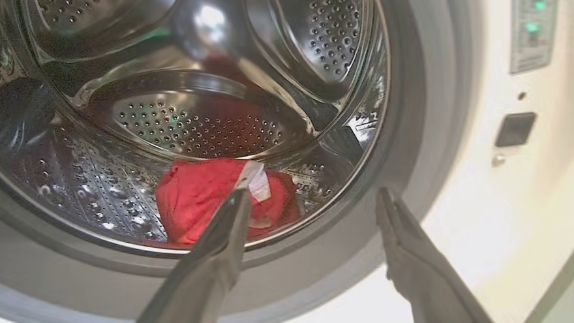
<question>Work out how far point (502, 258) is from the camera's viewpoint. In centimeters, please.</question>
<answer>23.0</answer>
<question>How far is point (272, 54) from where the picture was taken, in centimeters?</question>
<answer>51.1</answer>
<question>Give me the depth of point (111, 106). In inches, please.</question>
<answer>20.4</answer>
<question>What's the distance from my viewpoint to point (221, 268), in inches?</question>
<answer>3.3</answer>
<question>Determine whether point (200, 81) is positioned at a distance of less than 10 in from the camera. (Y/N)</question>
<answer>N</answer>
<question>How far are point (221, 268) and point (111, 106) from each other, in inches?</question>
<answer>20.3</answer>
